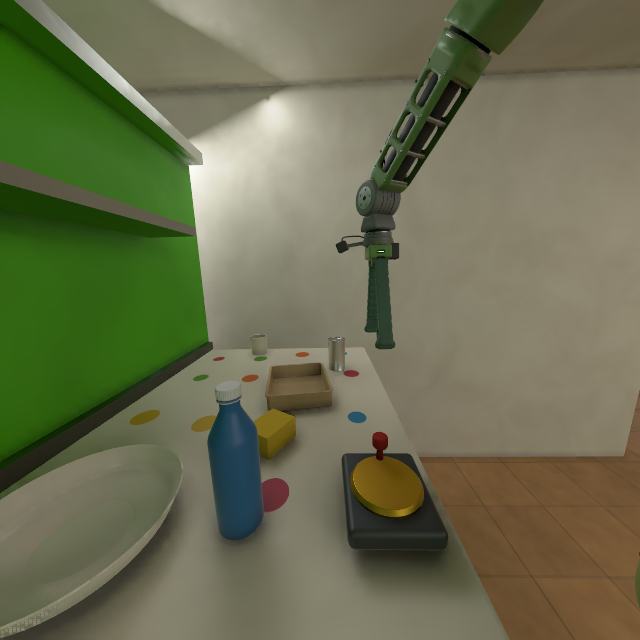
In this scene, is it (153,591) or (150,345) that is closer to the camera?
(153,591)

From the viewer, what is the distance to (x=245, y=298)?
1464 millimetres

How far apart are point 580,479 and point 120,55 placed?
3157 mm

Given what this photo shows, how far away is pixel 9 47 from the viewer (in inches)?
20.43

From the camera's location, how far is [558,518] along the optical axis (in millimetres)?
1211

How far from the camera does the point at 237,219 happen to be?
4.529 ft

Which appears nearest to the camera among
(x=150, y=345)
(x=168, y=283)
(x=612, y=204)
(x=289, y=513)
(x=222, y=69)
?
(x=289, y=513)

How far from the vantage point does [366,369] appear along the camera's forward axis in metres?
0.951

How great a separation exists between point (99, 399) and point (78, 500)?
387mm

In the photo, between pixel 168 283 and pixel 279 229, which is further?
pixel 279 229

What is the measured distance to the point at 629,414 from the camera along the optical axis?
1.538 meters

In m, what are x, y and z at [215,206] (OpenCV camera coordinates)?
(-0.580, -0.630, 1.370)

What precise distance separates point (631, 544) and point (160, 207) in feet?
8.124

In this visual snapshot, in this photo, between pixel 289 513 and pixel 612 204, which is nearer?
pixel 289 513

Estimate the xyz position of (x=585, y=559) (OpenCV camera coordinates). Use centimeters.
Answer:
(111.7, 100.8, 103.9)

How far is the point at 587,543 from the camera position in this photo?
1.099 metres

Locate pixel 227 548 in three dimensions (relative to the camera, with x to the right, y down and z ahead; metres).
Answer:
(-0.128, 0.316, 0.341)

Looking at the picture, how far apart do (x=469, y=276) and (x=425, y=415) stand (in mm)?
892

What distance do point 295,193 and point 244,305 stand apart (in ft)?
2.273

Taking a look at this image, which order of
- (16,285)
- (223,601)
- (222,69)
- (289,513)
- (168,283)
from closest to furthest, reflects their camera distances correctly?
(223,601), (289,513), (16,285), (168,283), (222,69)

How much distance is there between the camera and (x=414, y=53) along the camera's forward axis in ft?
3.567

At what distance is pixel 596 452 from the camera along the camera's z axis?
1.593 m

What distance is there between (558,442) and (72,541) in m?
2.303
